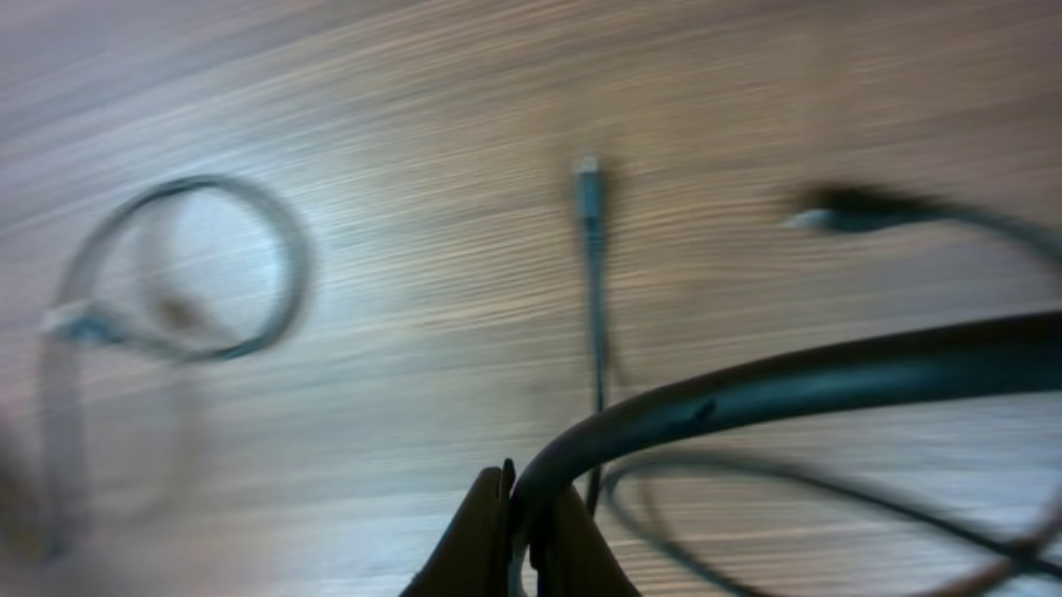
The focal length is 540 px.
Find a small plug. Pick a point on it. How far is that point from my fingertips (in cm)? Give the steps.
Where the fingertips would meet: pixel (524, 494), depth ≈ 9.5 cm
Small plug: pixel (847, 208), depth ≈ 22.5 cm
Ahead = object depth - fingertip depth = 22.5 - 9.5 = 13.0 cm
Right of the fingertips ≈ 13.5 cm
Down from the fingertips ≈ -7.2 cm
Straight-line distance = √(ahead² + right² + down²) = √(13.0² + 13.5² + (-7.2)²) = 20.1 cm
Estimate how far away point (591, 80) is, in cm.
23.4
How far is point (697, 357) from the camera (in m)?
0.244
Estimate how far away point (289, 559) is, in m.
0.298
